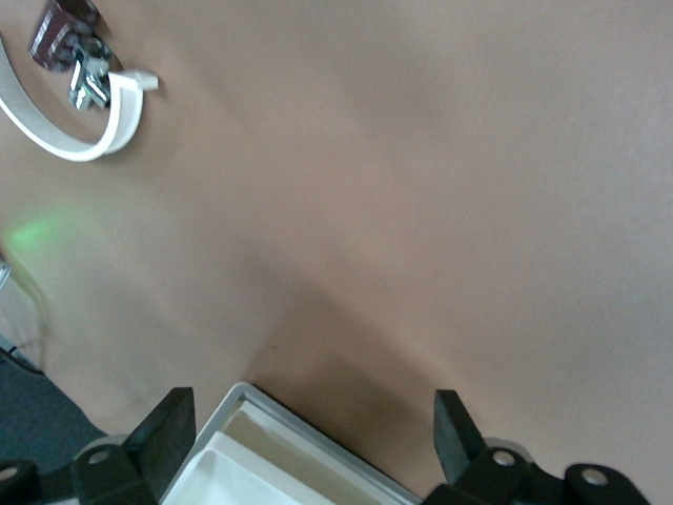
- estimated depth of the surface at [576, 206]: 255 millimeters
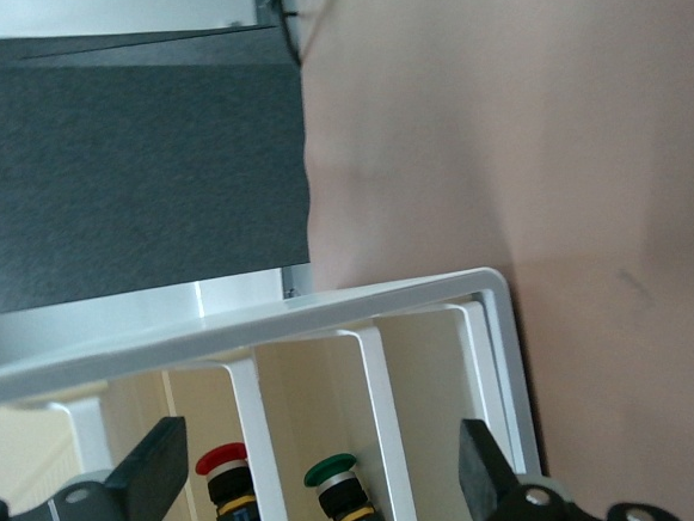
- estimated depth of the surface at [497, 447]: 127 millimeters
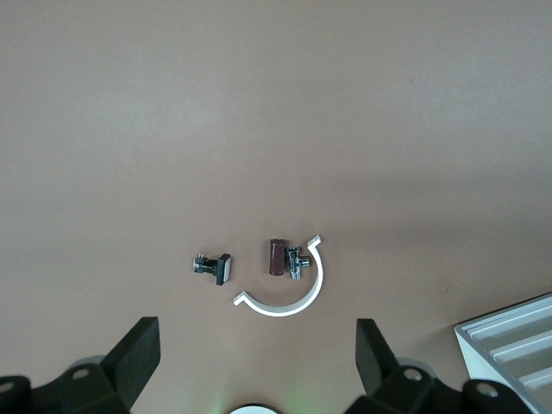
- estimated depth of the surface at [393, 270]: 623 millimeters
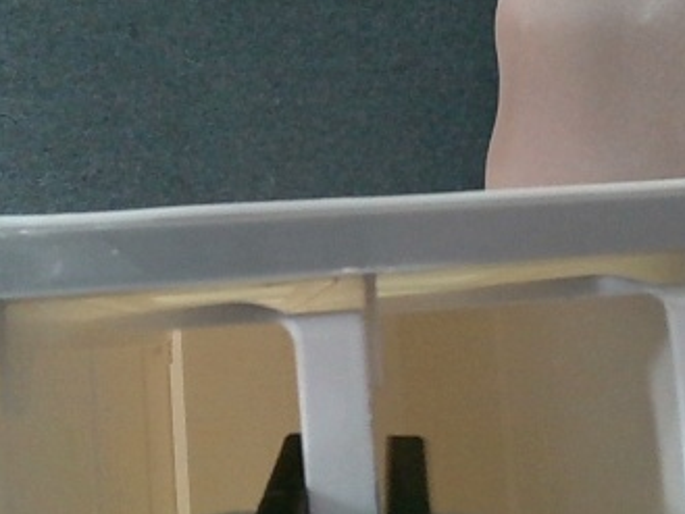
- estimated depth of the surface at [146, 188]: 2528 millimeters
